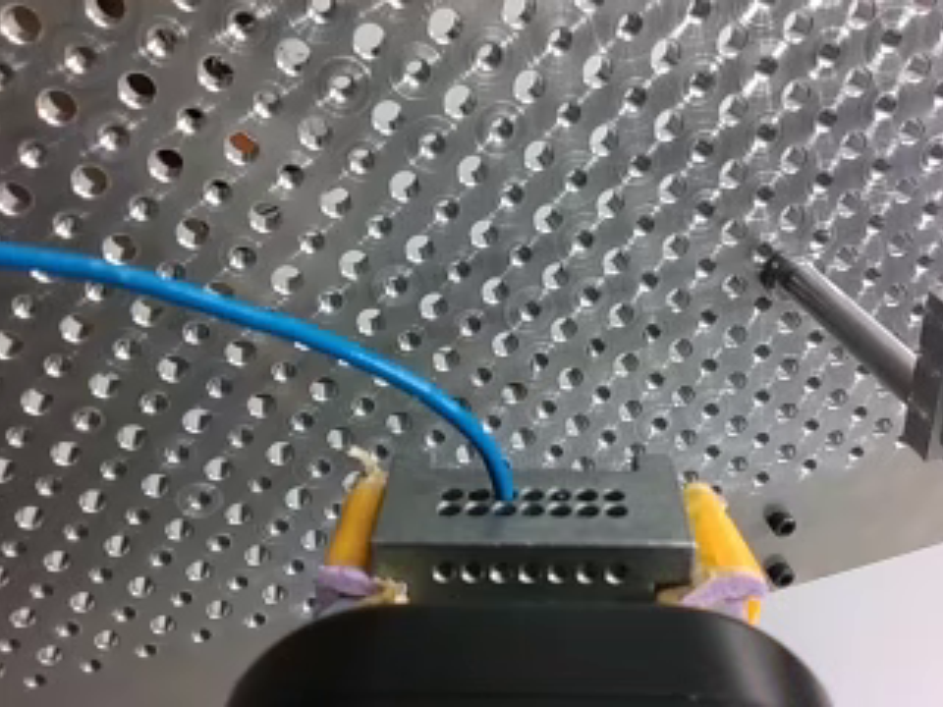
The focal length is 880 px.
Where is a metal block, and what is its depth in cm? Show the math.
Pixel: (590, 540)
Opposite edges: (375, 538), (687, 530)
Size in pixels = sqrt((687 - 375)**2 + (538 - 530)**2) = 312 px
Physical size ~ 4.0 cm
Depth = focal length * physical size / size in pixels = 880 * 4.0 / 312 = 11.3 cm
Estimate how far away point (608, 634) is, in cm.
8.1
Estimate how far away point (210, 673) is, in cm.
33.9
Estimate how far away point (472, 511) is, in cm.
11.9
